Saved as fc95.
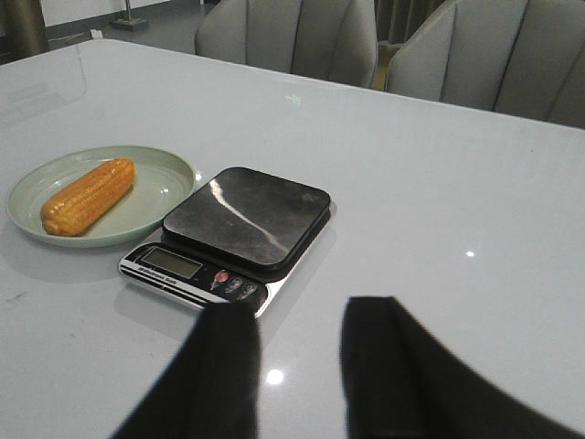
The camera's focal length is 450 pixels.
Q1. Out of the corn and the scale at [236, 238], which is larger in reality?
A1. the scale

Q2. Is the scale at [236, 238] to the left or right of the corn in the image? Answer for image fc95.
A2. right

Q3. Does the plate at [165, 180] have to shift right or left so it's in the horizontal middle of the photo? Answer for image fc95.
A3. right

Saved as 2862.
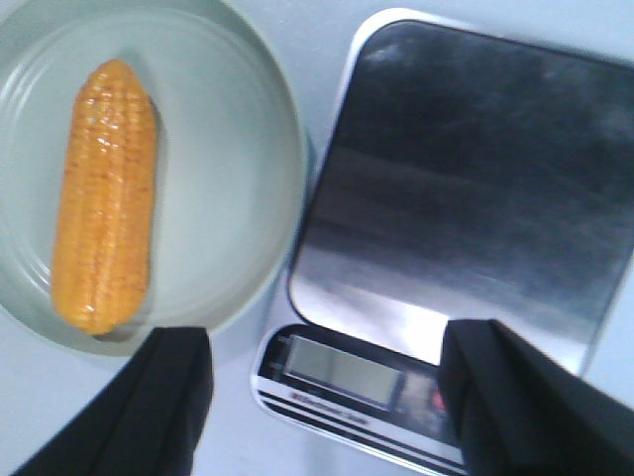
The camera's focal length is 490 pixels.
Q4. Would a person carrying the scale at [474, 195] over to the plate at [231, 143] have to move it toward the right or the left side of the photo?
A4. left

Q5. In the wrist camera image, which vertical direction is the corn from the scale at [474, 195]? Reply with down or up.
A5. down

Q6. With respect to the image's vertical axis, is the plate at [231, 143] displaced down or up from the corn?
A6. up

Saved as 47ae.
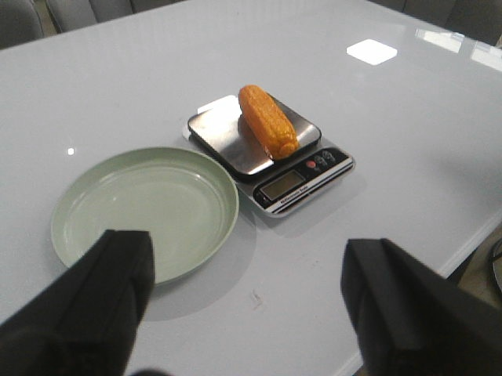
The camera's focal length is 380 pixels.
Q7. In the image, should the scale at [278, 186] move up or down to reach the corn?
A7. up

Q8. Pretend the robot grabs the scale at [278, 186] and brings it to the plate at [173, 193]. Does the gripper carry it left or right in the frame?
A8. left

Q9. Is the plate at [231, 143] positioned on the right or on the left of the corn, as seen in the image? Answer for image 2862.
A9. right

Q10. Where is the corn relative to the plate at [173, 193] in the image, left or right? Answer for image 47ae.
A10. right

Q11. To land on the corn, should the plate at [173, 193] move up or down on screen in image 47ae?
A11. up

